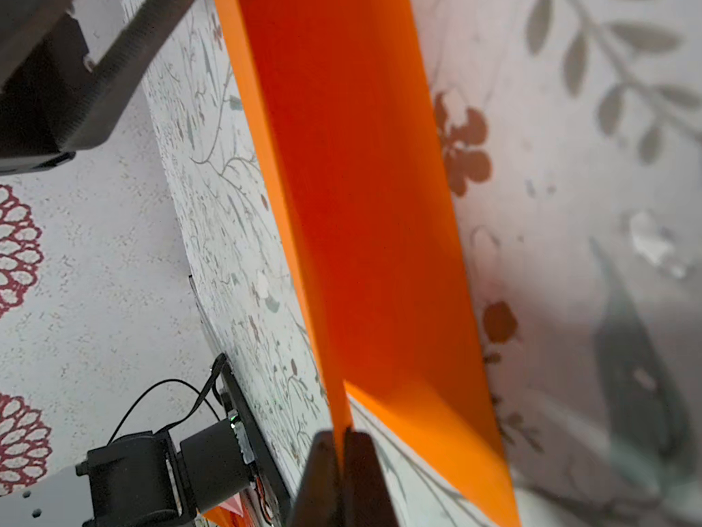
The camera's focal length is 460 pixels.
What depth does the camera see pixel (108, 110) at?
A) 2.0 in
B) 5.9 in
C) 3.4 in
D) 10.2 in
B)
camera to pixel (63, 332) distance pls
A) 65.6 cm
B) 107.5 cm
A)
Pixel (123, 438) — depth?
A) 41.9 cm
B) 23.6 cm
A)
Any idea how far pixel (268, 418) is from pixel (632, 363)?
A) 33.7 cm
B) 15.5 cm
A)
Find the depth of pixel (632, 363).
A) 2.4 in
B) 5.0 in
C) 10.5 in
A)
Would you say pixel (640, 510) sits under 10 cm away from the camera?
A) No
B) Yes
B)
